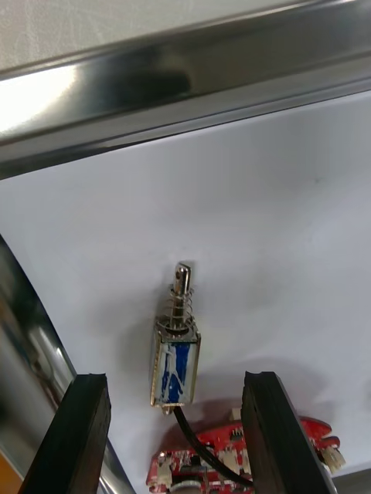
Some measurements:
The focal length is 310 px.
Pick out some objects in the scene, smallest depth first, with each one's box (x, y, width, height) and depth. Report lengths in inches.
- small metal solenoid: [150, 263, 51, 149], 4.1 in
- red circuit board: [146, 417, 198, 77], 5.1 in

